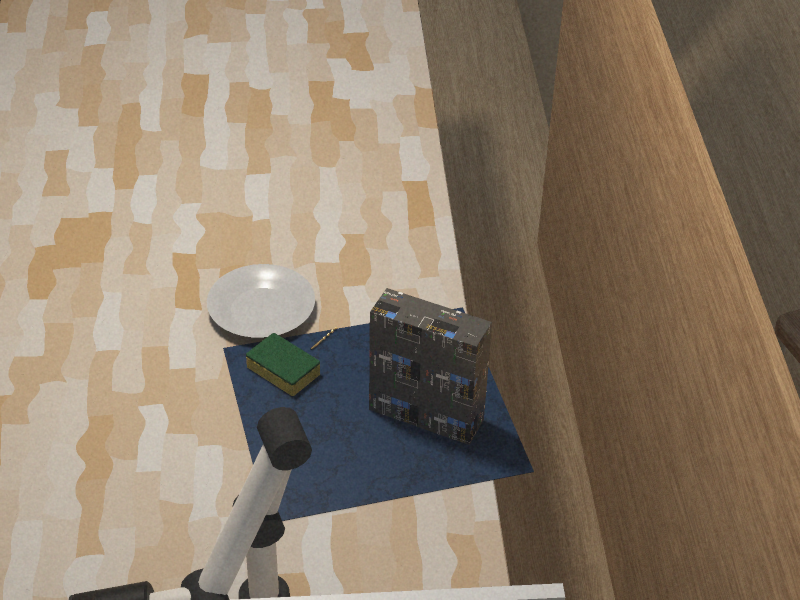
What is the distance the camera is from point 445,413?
228.1 centimetres

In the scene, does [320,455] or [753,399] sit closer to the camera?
[753,399]

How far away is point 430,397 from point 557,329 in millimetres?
1462

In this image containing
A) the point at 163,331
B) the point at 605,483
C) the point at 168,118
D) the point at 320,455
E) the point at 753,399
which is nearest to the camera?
the point at 753,399

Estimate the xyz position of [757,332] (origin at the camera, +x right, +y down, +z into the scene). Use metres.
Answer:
(0.500, 0.045, 2.080)

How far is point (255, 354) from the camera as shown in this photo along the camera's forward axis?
2.40 metres

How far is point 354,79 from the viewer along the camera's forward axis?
302.8 cm

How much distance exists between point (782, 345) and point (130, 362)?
55.43 inches

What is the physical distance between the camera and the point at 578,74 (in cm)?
330.3

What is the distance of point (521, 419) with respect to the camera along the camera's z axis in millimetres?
3483

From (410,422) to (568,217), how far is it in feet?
4.19

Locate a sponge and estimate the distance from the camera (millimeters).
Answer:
(283, 364), 2381 millimeters

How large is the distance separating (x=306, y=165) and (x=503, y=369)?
990mm

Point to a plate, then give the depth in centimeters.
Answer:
[260,300], 253.3 centimeters

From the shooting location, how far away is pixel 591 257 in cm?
323.2

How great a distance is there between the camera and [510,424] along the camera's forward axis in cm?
233.8

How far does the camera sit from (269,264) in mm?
2571

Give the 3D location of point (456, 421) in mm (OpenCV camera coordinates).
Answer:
(87, 186, 2281)
